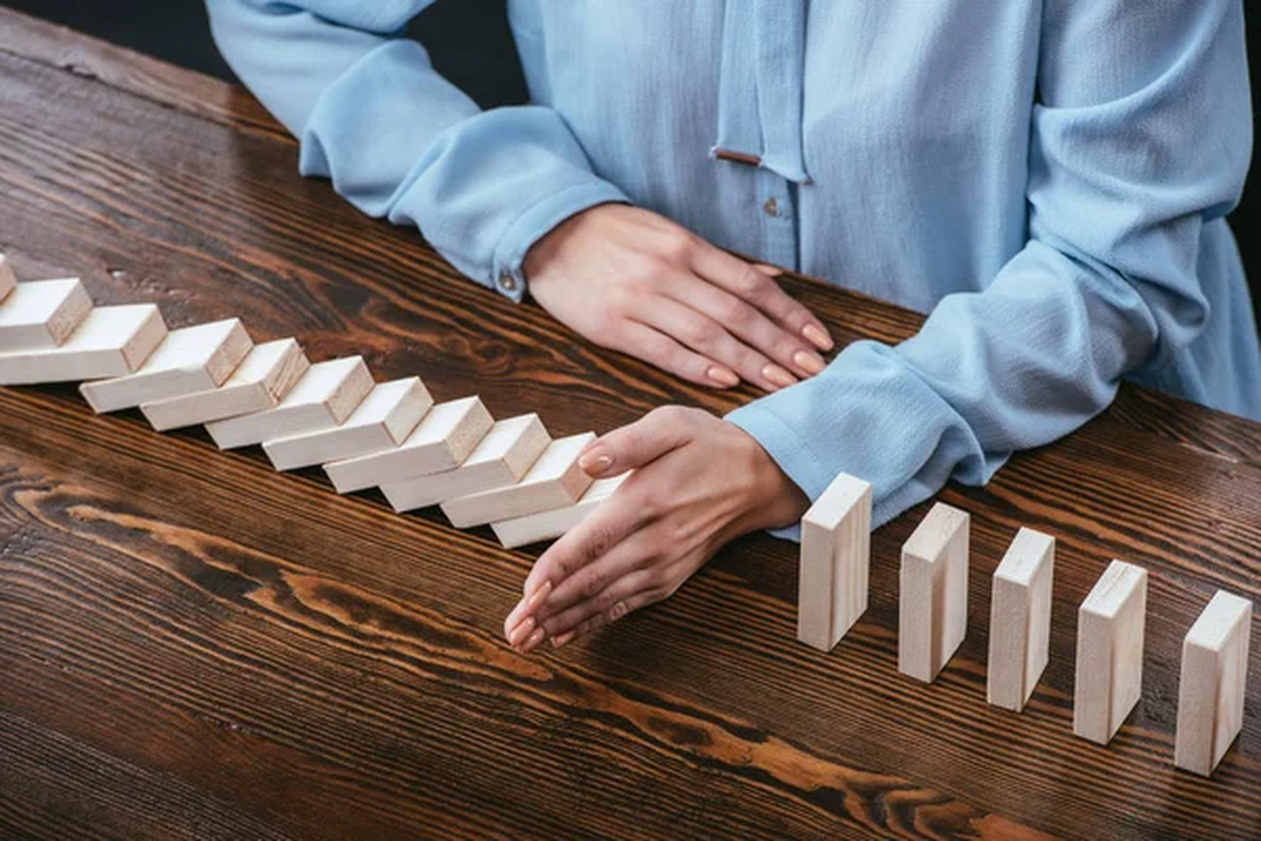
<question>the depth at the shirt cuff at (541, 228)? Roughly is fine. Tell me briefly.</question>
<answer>Depth: 1.33 m.</answer>
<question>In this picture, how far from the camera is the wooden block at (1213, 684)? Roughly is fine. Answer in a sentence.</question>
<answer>That's 1.02 m.</answer>
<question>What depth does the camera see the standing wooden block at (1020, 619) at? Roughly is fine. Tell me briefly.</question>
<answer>Roughly 1.05 m.</answer>
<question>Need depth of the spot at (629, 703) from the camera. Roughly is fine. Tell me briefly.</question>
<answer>Approximately 1.08 m.</answer>
